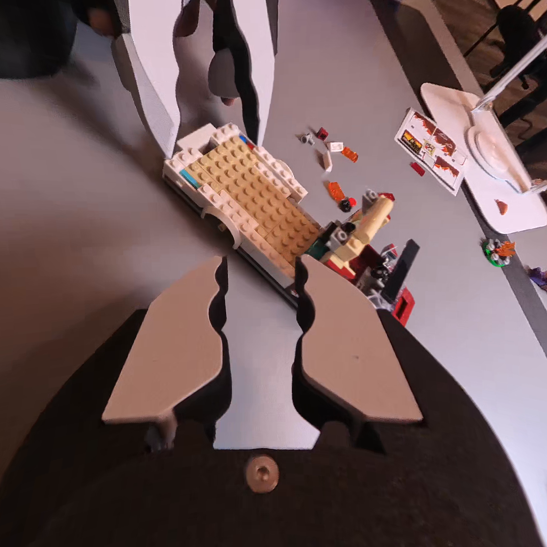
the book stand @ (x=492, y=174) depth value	0.376 m
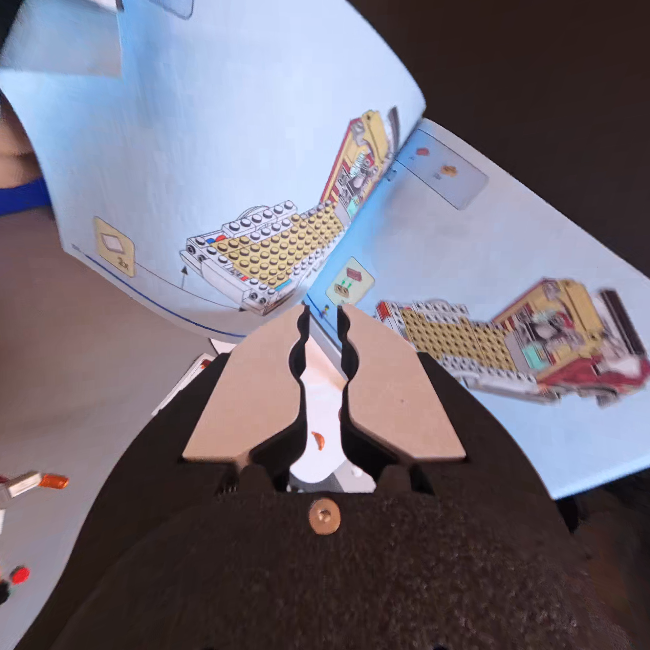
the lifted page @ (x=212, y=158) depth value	0.092 m
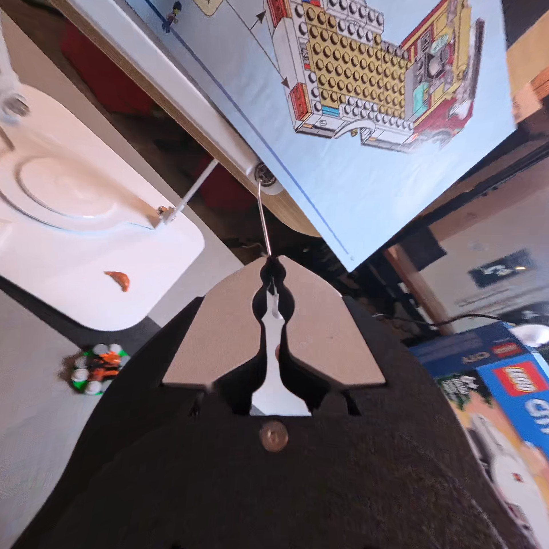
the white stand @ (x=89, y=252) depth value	0.188 m
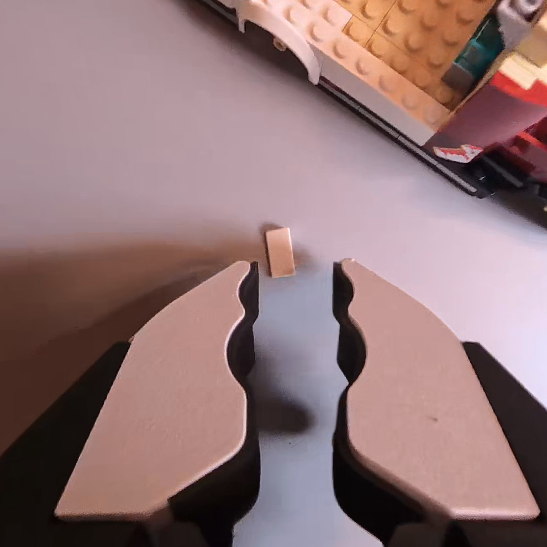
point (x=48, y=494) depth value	0.065 m
